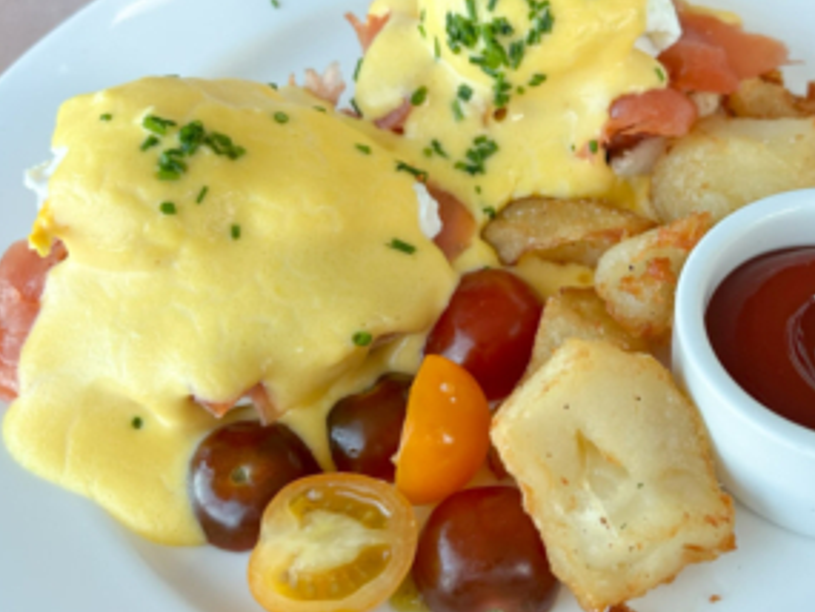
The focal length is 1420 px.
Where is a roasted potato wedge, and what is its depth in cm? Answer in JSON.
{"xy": [613, 473], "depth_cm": 25.0}
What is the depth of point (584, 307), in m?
0.281
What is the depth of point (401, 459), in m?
0.263
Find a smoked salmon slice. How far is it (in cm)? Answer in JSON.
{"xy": [710, 47], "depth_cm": 31.7}
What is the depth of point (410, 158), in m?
0.302
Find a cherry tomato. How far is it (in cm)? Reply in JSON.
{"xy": [333, 550], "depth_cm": 24.8}
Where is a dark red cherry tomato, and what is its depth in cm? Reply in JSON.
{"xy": [484, 561], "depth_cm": 24.8}
